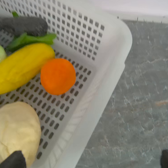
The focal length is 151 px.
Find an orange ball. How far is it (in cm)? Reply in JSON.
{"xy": [58, 76], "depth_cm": 24.5}
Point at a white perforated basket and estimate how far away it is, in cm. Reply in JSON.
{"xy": [124, 46], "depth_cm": 21.2}
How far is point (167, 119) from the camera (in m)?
0.280
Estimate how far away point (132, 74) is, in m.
0.312
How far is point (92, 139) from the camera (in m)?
0.257
